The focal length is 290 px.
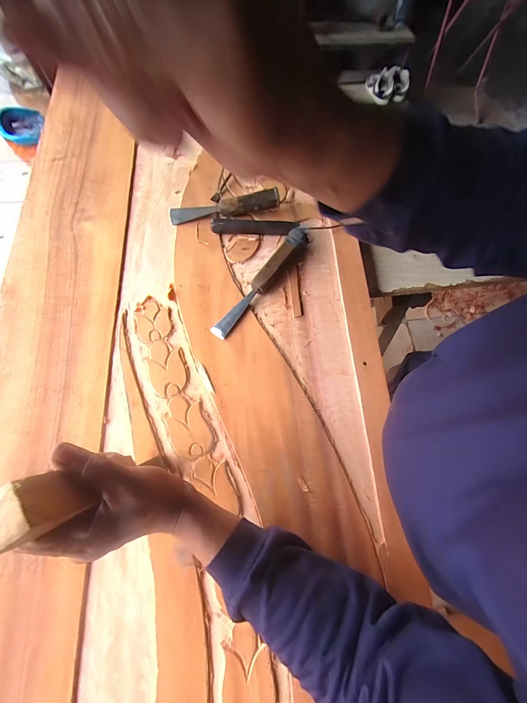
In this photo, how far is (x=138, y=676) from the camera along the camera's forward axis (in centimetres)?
32.0

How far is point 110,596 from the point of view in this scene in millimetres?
341

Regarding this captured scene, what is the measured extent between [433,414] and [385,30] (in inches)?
81.09

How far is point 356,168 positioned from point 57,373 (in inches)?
17.89

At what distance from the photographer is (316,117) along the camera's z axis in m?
0.14

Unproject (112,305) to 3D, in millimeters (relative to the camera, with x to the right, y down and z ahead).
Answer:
(-238, -72, 457)

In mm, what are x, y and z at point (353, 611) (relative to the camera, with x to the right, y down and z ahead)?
(83, 241, 271)

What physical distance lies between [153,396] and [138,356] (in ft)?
0.22

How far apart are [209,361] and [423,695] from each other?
378mm

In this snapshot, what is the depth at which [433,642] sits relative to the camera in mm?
230

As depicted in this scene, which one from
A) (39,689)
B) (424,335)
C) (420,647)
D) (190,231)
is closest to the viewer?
(420,647)

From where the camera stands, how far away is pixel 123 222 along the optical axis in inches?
20.14

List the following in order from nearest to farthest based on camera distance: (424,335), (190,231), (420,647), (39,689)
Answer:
(420,647) < (39,689) < (190,231) < (424,335)

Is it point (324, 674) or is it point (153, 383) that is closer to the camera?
point (324, 674)

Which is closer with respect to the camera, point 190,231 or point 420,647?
point 420,647

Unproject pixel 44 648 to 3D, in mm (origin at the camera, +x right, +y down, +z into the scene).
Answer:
(-242, 329, 323)

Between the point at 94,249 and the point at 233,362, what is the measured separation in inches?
12.22

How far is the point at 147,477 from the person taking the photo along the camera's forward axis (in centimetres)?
25.9

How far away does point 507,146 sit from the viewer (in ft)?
0.73

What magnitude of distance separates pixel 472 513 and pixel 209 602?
305 mm

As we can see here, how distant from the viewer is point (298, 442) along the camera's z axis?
404mm

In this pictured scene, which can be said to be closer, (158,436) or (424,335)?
(158,436)

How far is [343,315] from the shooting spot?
1.546 feet
